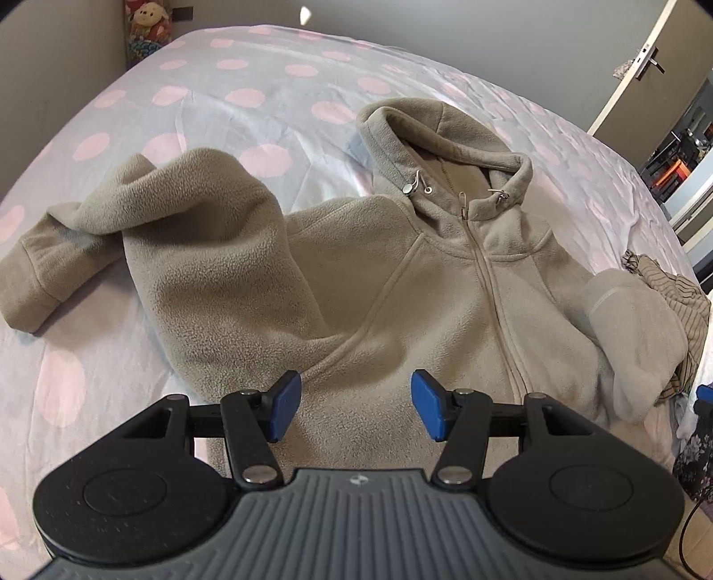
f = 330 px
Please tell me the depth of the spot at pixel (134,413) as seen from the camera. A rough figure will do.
Close to 22 cm.
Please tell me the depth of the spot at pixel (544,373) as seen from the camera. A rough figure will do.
Close to 31 cm.
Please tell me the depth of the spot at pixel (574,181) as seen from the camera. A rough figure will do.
Close to 63 cm.
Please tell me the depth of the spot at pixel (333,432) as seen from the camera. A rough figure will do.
Close to 24 cm.
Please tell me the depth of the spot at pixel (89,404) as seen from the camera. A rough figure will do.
Close to 21 cm.
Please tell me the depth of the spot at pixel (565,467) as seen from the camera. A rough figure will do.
Close to 5 cm.
